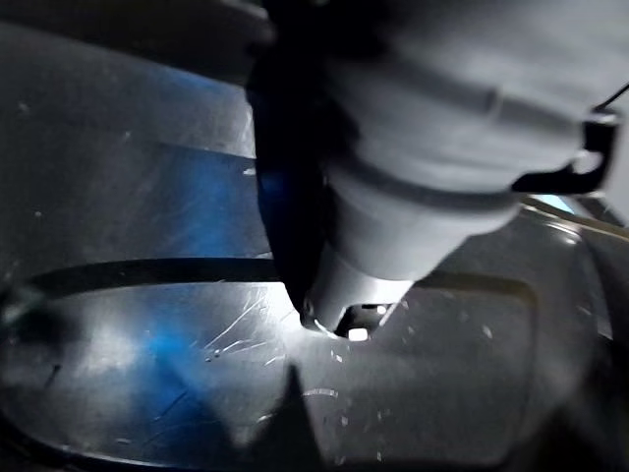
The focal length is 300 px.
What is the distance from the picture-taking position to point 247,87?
107mm

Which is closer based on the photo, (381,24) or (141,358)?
(381,24)

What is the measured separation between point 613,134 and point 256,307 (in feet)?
0.370

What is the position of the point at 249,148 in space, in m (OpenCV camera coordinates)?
(-0.028, -0.036, 0.112)

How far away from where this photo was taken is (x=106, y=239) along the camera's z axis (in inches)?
4.07

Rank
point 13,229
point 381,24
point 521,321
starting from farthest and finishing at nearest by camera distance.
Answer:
1. point 521,321
2. point 13,229
3. point 381,24

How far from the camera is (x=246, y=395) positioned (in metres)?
0.117

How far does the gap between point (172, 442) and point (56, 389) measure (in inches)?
1.72

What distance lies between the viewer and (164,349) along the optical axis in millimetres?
108

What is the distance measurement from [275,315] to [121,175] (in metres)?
0.074

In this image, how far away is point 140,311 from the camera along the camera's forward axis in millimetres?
106

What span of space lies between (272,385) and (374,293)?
66mm

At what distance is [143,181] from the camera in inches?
4.14

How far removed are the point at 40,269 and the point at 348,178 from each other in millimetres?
109

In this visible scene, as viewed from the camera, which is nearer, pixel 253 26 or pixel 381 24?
pixel 381 24

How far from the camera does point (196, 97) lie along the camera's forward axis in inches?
4.17

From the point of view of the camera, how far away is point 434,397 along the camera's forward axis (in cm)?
14.2

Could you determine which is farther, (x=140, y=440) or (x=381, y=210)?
(x=140, y=440)

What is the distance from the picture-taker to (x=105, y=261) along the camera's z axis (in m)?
0.103

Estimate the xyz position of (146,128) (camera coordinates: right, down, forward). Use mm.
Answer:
(-61, -40, 104)

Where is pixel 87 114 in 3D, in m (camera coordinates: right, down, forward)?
(-0.079, -0.043, 0.100)

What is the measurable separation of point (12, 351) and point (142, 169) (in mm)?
72

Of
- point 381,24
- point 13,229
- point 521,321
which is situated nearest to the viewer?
point 381,24
